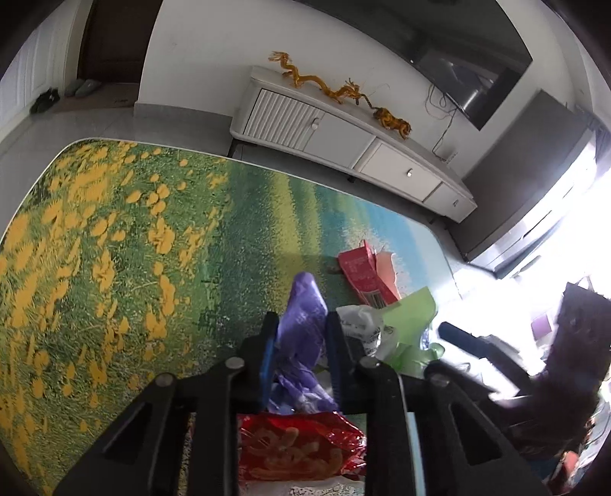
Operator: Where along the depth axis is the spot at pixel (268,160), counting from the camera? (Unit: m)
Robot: Approx. 1.087 m
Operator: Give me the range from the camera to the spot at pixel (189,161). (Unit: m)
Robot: Approx. 0.216 m
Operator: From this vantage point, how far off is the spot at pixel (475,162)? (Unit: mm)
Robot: Approx. 1481 mm
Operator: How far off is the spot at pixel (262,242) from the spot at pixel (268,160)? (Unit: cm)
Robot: Approx. 101.1 cm
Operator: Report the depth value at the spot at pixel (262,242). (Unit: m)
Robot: Approx. 0.200 m
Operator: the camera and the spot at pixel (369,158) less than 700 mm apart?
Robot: No
